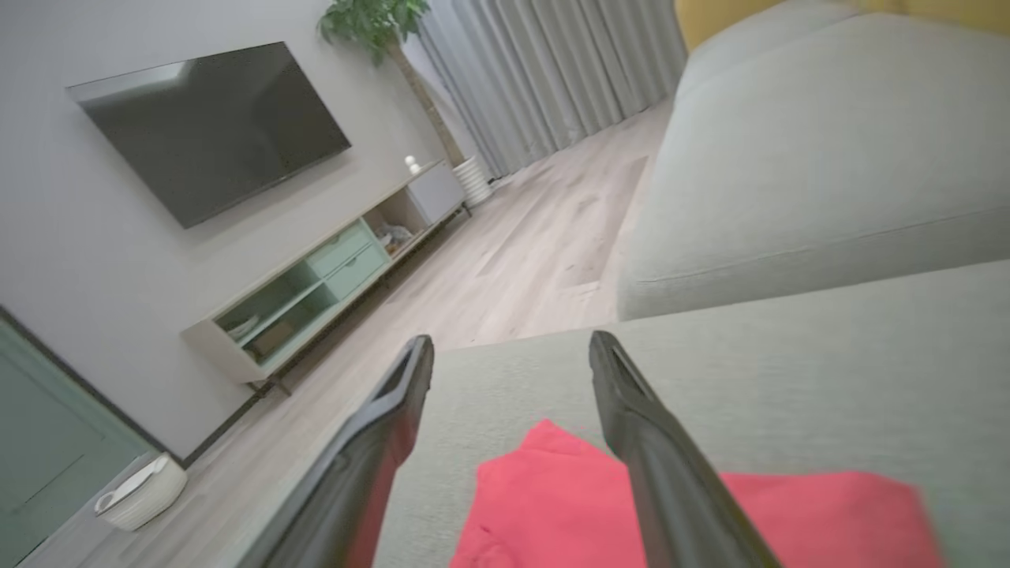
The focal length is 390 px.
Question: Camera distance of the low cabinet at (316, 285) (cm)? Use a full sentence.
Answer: In camera coordinates, the low cabinet at (316, 285) has a depth of 203.3 cm.

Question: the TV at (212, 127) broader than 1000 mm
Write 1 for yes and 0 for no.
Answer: 0

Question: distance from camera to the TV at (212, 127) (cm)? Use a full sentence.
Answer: In camera coordinates, the TV at (212, 127) has a depth of 192.7 cm.

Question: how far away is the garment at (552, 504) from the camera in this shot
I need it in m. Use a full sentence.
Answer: In camera coordinates, the garment at (552, 504) has a depth of 0.197 m.

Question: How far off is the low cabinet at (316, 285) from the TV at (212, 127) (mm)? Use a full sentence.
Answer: distance from the TV at (212, 127) to the low cabinet at (316, 285) is roughly 948 mm

